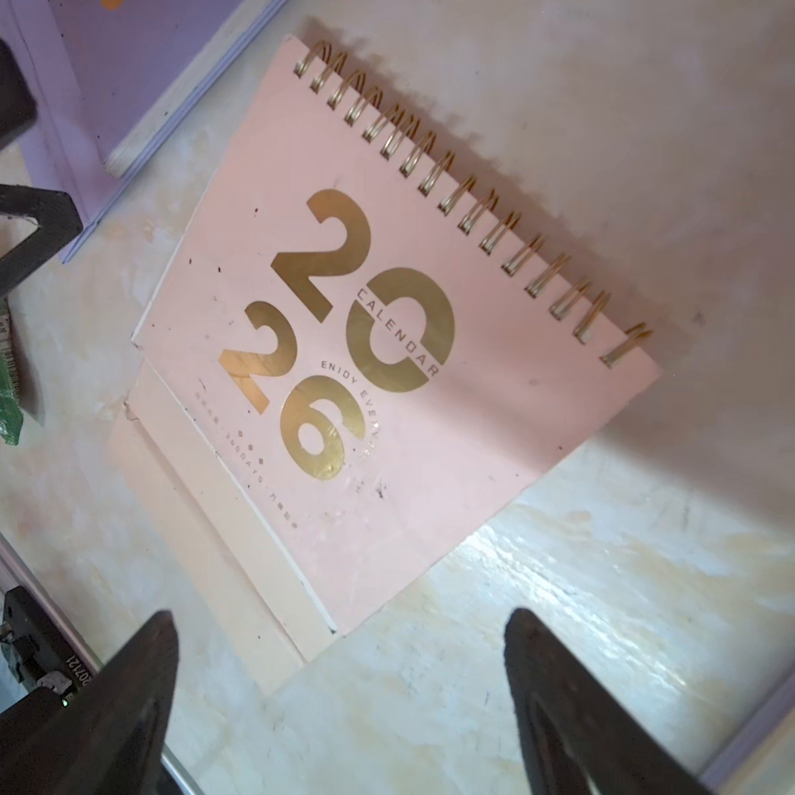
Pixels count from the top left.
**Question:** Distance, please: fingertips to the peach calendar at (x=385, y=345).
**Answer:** approx 0.09 metres

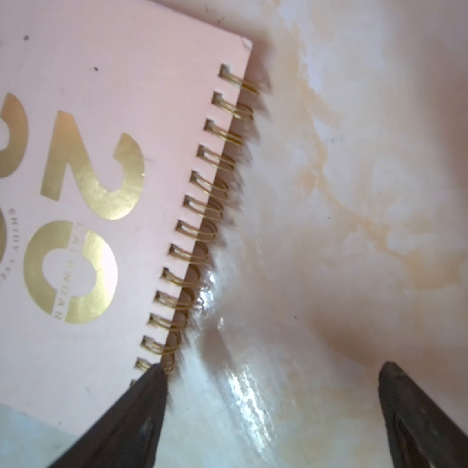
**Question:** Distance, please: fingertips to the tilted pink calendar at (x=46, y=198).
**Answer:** approx 0.11 metres

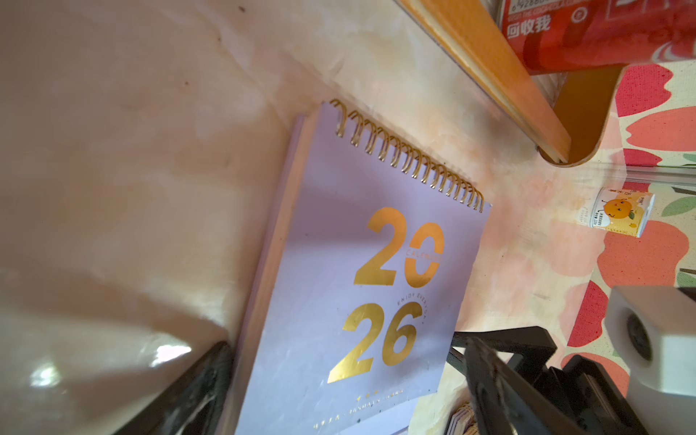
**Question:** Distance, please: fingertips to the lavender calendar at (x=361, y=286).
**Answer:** approx 0.04 metres

